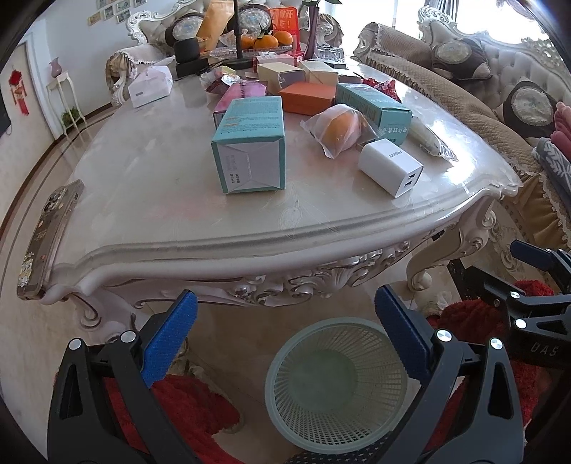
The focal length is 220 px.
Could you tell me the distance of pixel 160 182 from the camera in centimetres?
17.6

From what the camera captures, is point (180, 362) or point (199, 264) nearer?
point (199, 264)

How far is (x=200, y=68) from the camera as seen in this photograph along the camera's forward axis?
465 mm

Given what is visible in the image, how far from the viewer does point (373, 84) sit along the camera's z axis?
0.903 ft

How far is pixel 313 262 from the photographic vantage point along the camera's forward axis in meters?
0.147

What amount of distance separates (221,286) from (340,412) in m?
0.435

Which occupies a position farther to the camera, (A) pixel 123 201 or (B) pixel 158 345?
(A) pixel 123 201

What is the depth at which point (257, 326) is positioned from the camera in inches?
21.37

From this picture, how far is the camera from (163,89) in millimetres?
339

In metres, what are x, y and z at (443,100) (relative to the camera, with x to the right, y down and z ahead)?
(0.678, -0.561, 0.625)

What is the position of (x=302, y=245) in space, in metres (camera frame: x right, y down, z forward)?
(0.012, 0.009, 0.144)

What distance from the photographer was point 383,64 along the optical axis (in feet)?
2.832

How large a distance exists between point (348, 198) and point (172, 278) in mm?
144

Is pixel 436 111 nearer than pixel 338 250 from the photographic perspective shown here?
No

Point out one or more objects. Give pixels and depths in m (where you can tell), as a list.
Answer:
- tissue box (148,87): 0.319 m
- pale green mesh basket (335,386)
- white charger box (391,166): 0.145 m
- marble table (150,186): 0.173 m
- phone (46,232)
- fruit plate (264,41)

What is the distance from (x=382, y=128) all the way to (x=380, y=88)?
115 millimetres

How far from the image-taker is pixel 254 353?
50.0 cm

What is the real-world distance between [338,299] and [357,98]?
1.721 feet
